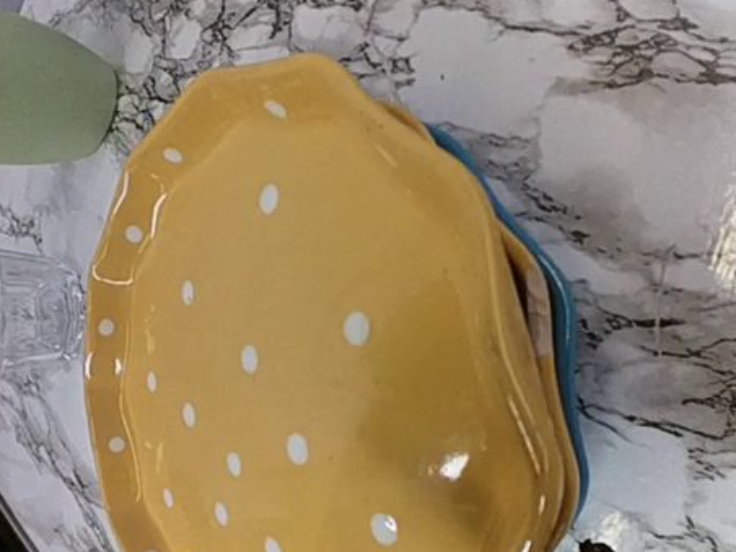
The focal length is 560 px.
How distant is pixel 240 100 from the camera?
155 millimetres

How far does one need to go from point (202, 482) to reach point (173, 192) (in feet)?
0.340

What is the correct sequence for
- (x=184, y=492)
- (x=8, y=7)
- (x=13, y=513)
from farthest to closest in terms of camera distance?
(x=8, y=7) > (x=13, y=513) > (x=184, y=492)

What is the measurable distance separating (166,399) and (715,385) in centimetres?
18.1

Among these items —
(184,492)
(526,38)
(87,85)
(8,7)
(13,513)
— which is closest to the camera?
(526,38)

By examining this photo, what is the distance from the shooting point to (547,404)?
0.107 m

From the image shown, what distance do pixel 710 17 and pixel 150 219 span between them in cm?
20.0

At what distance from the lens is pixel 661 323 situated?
0.136 m

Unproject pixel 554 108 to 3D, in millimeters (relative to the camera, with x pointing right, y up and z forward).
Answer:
(55, 50, 155)

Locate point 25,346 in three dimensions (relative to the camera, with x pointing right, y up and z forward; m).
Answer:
(-0.182, -0.035, 0.259)

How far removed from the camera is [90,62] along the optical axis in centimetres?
26.2

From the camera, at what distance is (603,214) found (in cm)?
14.7

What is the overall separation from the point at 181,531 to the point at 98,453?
49mm

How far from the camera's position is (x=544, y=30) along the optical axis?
0.157 m

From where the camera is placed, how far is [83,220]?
294 mm

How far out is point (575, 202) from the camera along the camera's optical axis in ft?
0.495

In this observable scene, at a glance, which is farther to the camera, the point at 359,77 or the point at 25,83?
the point at 25,83

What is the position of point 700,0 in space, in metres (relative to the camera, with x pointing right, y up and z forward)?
(0.096, 0.081, 0.130)

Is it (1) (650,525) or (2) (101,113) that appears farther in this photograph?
(2) (101,113)

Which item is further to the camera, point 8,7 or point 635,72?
point 8,7

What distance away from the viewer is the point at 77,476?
29.6 centimetres

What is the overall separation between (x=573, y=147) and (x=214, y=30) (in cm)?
17.6

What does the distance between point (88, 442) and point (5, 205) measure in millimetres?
210
